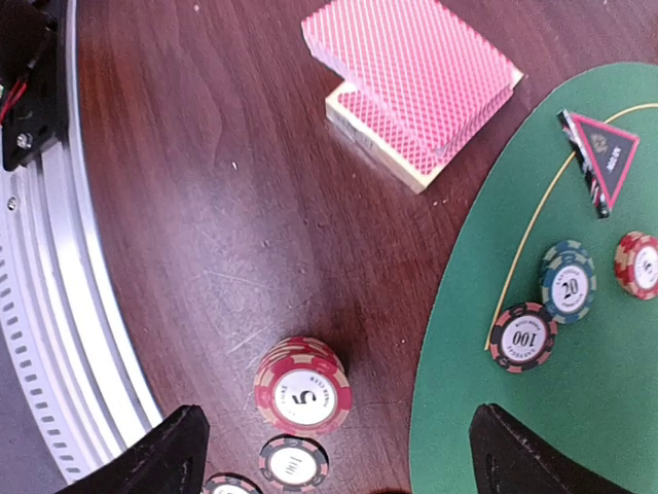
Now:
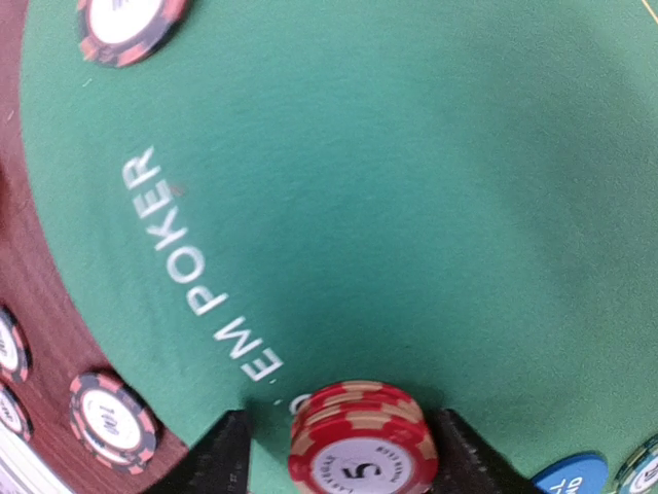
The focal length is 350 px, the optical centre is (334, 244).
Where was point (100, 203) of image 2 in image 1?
[461, 423]
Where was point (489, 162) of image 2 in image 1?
[591, 435]
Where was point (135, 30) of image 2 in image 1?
[522, 358]
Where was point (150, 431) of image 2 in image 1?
out of view
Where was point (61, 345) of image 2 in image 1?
[368, 478]
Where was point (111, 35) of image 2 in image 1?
[510, 353]
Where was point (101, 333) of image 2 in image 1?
[417, 478]
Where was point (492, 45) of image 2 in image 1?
[612, 395]
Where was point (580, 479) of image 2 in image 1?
out of view
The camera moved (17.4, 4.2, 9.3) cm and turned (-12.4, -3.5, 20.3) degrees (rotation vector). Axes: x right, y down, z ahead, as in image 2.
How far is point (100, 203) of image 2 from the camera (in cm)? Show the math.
In image 1: (461, 423)
Lens distortion: too large to triangulate
Depth ≈ 8.5 cm
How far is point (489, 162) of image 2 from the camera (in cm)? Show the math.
In image 1: (591, 435)
Lens distortion: too large to triangulate
Depth ≈ 7.7 cm
